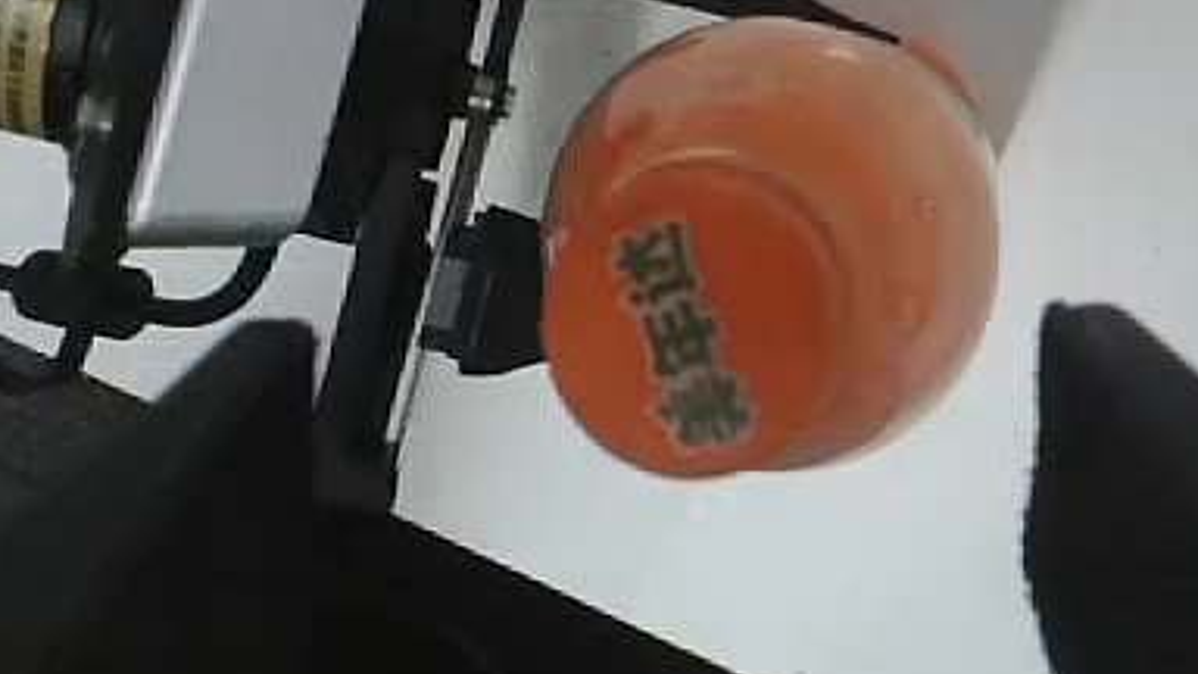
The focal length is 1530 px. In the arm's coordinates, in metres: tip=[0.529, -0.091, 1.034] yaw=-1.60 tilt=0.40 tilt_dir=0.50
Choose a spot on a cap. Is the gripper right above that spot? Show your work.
Cap: pixel (706, 297)
Where the gripper would land: (727, 363)
Offset right in the image ≈ -0.003 m
Offset up in the image ≈ 0.006 m
Image right, in the arm's axes = (cos(yaw), sin(yaw)) = (cos(-1.60), sin(-1.60)) = (-0.029, -1.000)
Image up, in the arm's axes = (-sin(yaw), cos(yaw)) = (1.000, -0.029)
Move = offset right × image right + offset up × image up = -0.003 × (-0.029, -1.000) + 0.006 × (1.000, -0.029) = (0.006, 0.003) m
Target = tip + move = (0.529, -0.091) + (0.006, 0.003) = (0.535, -0.088) m
Distance to move = √(0.006² + 0.003²) = 0.007 m
Lined up (within 0.02 m)? 0.007 < 0.02, so yes
